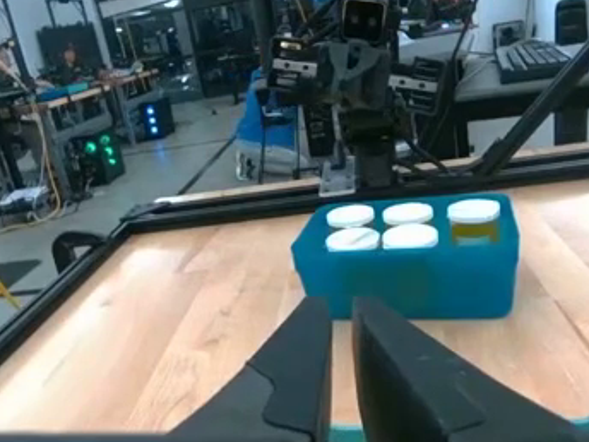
depth reading for the surface at (475, 257) (centimetres) = 42.2
camera range to the surface at (350, 163) (centimetres) = 86.9
closer: the surface at (53, 50) or the surface at (507, 179) = surface at (507, 179)
farther target (the surface at (519, 129), the surface at (290, 271)) = surface at (519, 129)
depth of the surface at (180, 31) (centimetres) = 526.4
